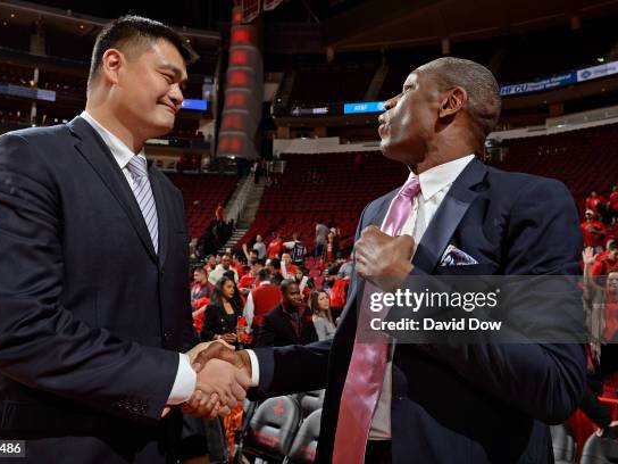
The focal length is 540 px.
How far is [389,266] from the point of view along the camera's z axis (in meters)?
1.19

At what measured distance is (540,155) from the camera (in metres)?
18.2

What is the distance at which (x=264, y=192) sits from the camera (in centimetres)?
2249

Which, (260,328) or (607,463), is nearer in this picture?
(607,463)

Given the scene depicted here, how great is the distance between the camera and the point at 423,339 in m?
1.20

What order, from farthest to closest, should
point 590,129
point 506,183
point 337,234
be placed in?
point 590,129
point 337,234
point 506,183

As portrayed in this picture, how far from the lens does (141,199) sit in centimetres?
154

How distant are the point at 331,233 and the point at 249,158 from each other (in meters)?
9.83

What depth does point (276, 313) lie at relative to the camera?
548 centimetres

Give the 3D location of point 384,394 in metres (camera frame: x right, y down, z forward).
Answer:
(0.19, 0.40, 1.34)

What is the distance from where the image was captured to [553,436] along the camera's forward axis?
10.4 ft

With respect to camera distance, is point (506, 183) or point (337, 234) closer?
point (506, 183)

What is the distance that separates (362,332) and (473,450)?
364mm

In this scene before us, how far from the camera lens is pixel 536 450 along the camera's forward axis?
4.19 ft

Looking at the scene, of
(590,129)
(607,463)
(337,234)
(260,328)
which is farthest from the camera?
(590,129)

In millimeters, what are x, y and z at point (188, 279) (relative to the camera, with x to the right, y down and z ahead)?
(-363, 141, 1611)

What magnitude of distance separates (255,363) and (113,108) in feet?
2.95

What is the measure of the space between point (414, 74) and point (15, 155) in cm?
113

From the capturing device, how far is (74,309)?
1.29m

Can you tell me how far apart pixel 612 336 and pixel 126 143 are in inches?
195

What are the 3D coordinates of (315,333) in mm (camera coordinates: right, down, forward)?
(66, 1084, 5770)

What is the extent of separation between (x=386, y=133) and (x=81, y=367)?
3.45 feet

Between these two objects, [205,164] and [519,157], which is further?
[205,164]
